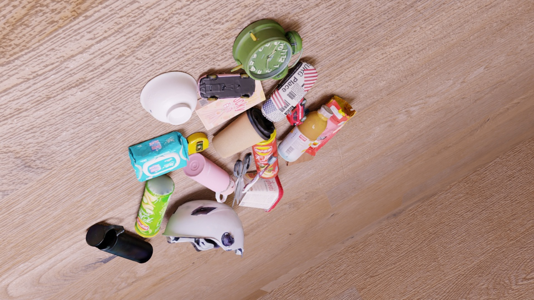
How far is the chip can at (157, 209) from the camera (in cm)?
101.9
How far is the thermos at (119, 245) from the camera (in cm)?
111.0
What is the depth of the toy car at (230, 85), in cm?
79.7
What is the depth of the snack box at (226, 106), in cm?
86.0
